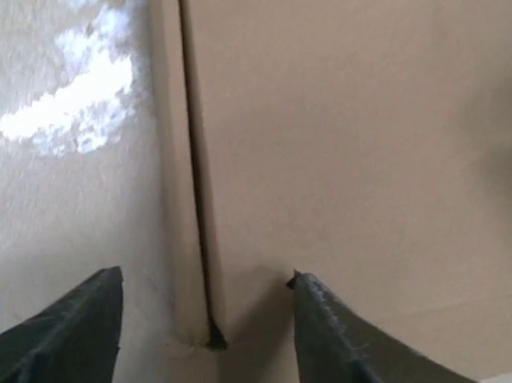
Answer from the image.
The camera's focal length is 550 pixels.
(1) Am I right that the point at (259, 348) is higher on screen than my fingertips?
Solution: No.
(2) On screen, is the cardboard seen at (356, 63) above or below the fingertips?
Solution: Above.
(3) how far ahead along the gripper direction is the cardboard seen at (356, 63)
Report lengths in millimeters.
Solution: About 65 millimeters.
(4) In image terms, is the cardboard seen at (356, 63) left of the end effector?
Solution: No.
